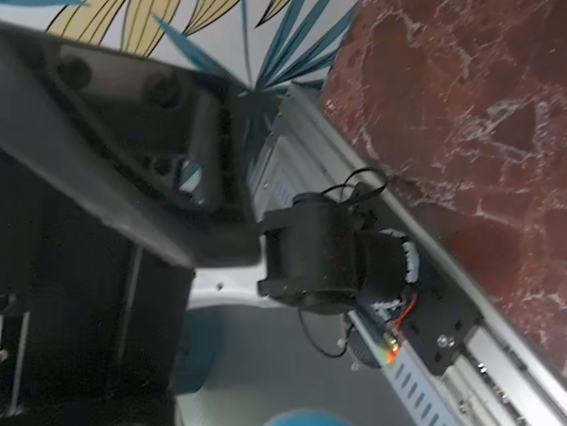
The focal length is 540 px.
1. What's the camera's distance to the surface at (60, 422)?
approximately 16.1 cm
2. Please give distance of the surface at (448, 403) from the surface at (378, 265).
approximately 12.5 cm
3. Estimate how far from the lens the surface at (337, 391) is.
approximately 59.3 cm
